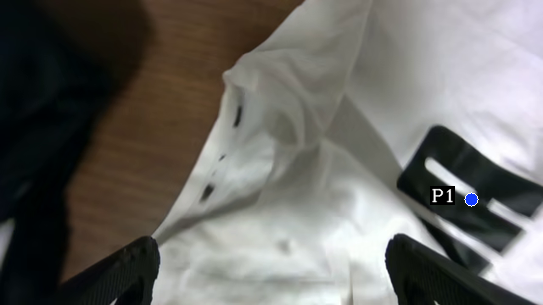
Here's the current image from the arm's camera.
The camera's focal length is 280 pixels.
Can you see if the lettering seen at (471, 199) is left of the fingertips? no
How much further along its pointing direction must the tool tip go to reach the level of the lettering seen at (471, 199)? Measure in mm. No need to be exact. 79 mm
